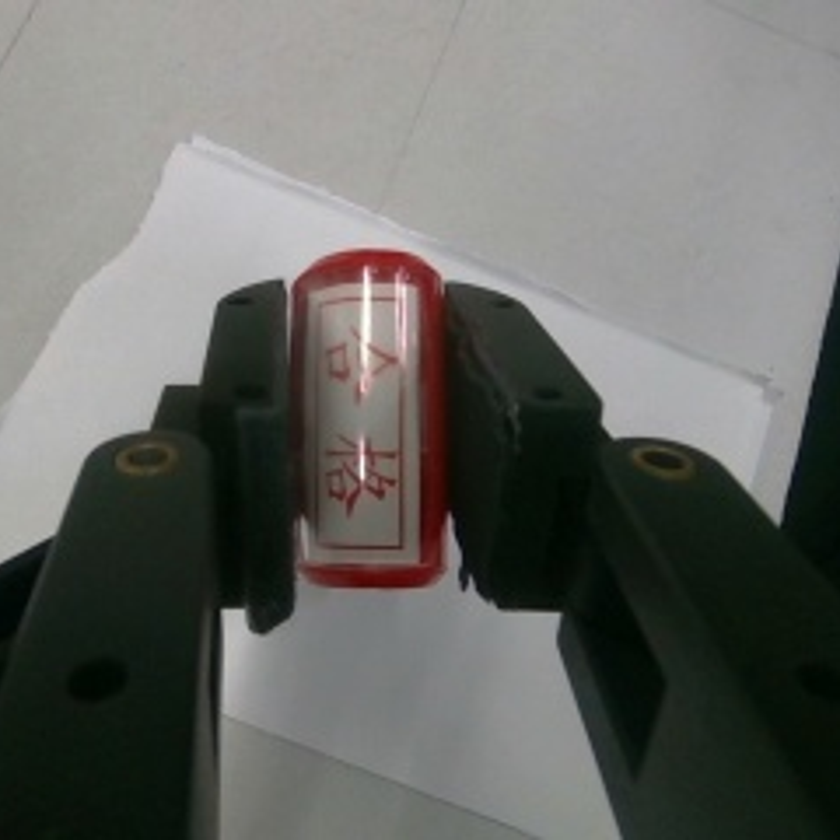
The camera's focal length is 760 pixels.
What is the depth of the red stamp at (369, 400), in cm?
10.0
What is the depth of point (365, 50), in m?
0.18
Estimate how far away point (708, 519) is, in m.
0.07
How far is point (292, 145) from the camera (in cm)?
17.3
